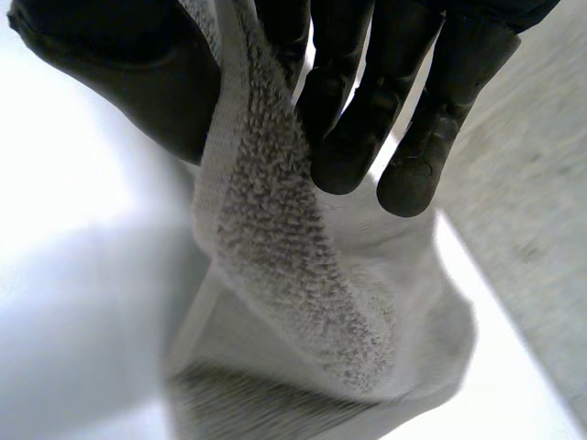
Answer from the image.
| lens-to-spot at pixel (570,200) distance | 48 centimetres |
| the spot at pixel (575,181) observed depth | 48 centimetres |
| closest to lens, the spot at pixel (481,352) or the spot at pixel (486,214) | the spot at pixel (481,352) |
